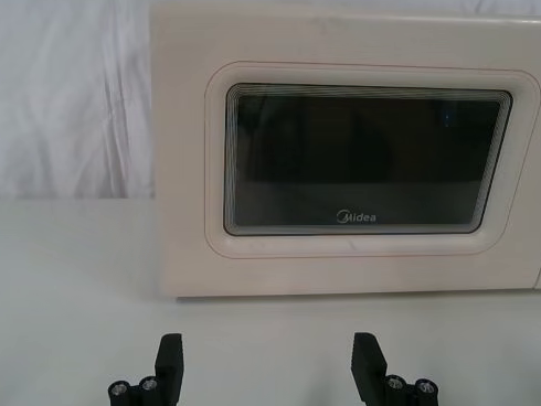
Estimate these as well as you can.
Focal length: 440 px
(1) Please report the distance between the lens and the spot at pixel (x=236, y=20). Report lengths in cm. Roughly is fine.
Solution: 30 centimeters
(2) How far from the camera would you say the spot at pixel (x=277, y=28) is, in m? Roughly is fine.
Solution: 0.30 meters
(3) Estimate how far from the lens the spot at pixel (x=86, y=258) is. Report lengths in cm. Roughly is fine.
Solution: 47 centimeters
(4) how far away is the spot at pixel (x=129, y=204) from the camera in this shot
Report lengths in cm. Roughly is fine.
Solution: 61 centimeters
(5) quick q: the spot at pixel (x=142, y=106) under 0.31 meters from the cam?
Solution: Nope
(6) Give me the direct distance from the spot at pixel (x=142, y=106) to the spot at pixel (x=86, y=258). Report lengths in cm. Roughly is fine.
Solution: 27 centimeters
